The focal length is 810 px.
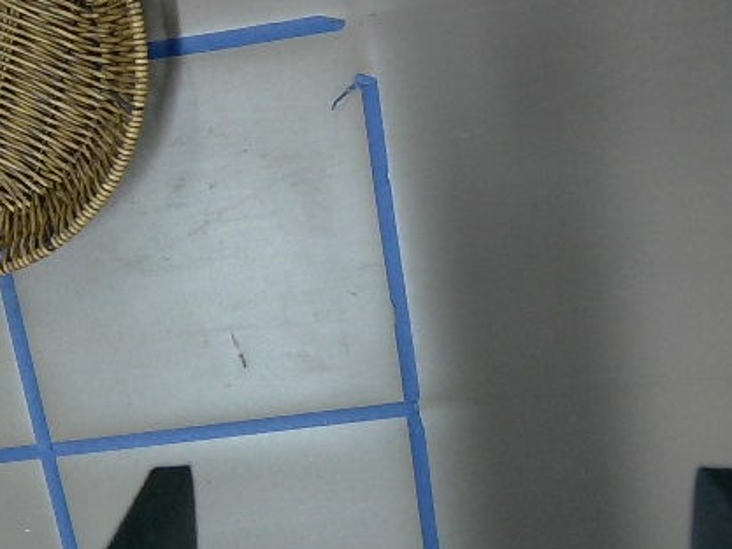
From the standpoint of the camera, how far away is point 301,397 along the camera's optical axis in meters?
0.510

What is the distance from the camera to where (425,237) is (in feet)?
1.579

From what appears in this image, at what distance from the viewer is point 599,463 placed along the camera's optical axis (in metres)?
0.514

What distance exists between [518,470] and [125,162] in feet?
0.992

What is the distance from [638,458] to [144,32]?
1.284 feet

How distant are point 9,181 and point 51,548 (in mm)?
244

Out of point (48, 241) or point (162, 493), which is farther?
point (48, 241)

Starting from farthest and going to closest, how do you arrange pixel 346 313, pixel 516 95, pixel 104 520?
pixel 104 520 > pixel 346 313 > pixel 516 95

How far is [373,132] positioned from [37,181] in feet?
0.655

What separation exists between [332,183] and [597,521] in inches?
10.69

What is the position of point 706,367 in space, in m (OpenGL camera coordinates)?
(0.205, -0.056, -0.495)

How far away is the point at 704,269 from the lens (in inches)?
18.88

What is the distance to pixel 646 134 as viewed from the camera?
46.1 cm

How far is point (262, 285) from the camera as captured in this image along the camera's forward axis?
49.2cm

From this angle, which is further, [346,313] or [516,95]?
[346,313]

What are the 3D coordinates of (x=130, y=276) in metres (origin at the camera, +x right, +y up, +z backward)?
(-0.143, -0.001, -0.493)

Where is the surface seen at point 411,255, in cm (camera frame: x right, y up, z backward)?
(2.7, 1.2, -48.4)

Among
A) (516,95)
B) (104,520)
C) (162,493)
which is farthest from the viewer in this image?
(104,520)

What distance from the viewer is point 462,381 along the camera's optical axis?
19.82 inches

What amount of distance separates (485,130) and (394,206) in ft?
0.225

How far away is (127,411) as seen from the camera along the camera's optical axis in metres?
0.517

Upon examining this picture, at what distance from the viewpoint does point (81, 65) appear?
0.456 meters
